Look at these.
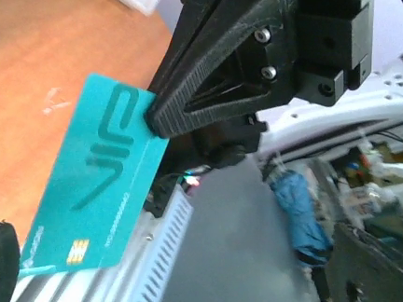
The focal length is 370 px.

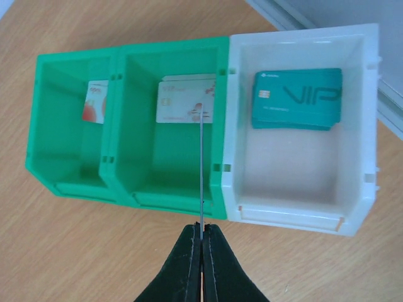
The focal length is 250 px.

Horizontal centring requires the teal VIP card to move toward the left.
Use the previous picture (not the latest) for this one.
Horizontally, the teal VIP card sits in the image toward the left.
